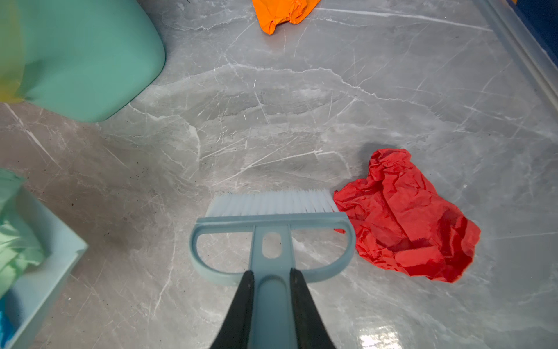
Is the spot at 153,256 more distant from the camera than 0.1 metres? yes
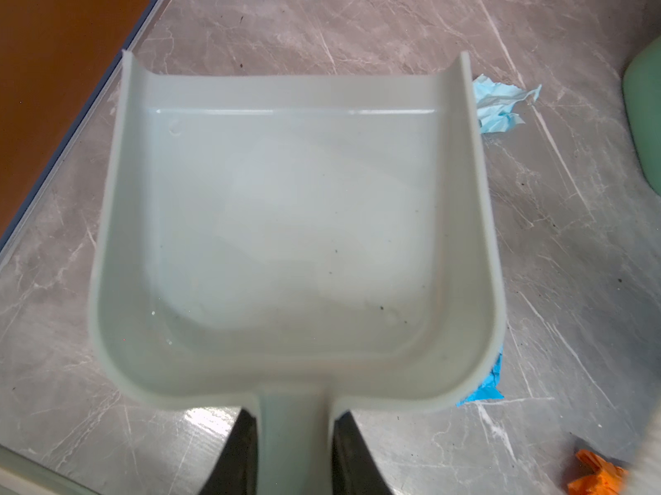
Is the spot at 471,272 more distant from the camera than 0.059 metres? yes
